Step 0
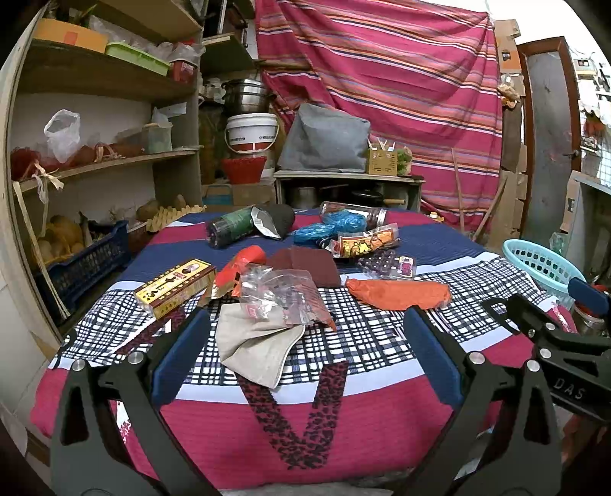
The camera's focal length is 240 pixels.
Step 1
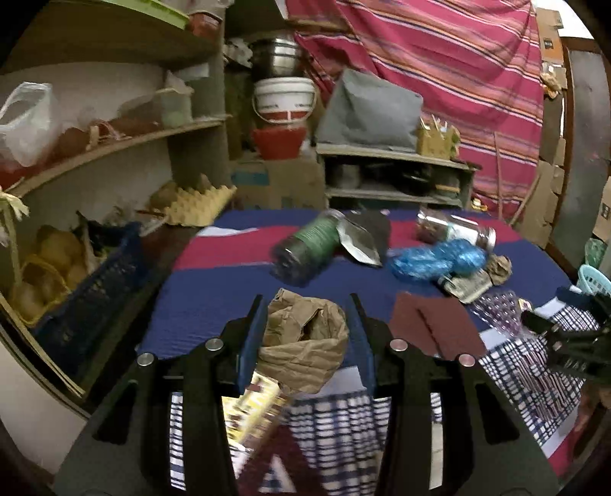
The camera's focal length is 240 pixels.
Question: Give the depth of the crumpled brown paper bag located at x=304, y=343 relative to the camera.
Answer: 9.9 cm

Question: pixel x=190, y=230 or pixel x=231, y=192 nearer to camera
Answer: pixel x=190, y=230

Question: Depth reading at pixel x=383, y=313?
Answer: 25.6 cm

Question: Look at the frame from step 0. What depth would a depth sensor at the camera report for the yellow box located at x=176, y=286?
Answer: 27.3 cm

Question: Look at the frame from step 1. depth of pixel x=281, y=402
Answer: 15.2 cm

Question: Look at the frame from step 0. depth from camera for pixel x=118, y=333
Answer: 20.1 cm

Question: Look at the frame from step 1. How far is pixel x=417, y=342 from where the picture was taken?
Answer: 20.3 cm

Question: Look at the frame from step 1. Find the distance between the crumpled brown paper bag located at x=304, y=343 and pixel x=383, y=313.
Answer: 18.4 cm

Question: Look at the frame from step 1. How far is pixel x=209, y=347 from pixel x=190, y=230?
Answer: 63.6 cm

